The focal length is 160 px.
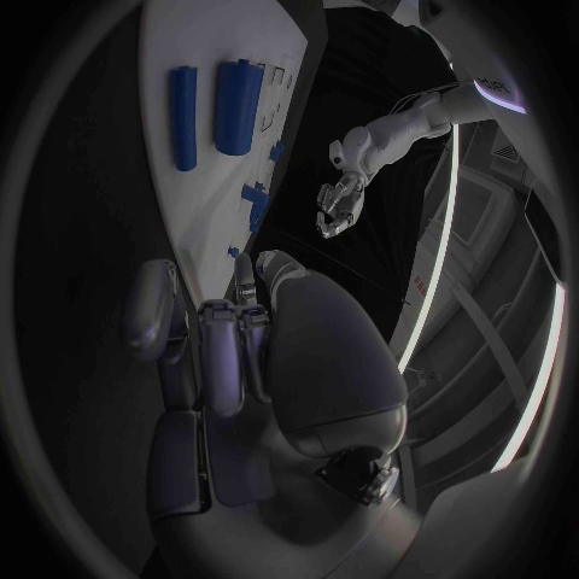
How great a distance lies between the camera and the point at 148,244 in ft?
0.244

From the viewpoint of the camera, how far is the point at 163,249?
3.60 inches

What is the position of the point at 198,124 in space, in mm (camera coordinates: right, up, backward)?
(-51, 76, -68)

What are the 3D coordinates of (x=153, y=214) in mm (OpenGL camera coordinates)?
(-75, 34, -70)

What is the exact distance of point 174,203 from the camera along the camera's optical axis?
3.12 inches

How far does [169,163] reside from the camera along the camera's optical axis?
6.2 centimetres

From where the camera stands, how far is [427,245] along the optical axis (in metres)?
2.131

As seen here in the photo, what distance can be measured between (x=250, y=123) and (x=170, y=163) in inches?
2.04

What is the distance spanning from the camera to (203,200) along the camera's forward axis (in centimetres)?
11.1

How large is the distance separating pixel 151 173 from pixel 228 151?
0.051m

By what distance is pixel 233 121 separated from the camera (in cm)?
7.4

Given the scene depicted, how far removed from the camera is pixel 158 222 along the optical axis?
7.8 centimetres

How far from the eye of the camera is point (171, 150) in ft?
0.194

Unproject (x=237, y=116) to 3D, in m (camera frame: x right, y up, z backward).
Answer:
(-0.028, 0.081, -0.072)

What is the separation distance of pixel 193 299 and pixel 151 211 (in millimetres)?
103
